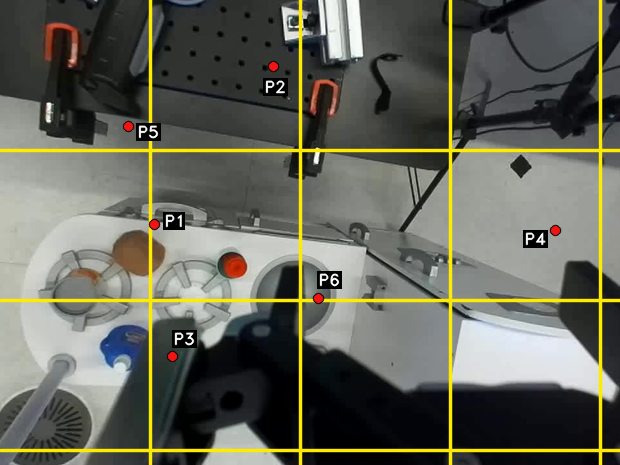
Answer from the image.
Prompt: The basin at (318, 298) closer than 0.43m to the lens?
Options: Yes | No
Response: No

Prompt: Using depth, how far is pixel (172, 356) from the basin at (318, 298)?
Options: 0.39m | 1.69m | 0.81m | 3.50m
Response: 0.81m

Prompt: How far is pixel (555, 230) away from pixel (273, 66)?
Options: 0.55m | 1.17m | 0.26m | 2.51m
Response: 1.17m

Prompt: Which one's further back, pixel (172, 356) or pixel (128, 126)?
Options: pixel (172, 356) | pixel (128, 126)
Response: pixel (128, 126)

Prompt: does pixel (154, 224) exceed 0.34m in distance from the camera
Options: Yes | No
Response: Yes

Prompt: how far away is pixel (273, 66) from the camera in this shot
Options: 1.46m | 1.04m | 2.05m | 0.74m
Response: 0.74m

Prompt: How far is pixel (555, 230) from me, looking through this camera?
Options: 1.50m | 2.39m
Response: 1.50m

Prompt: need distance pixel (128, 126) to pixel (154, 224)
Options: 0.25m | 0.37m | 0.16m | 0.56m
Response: 0.56m

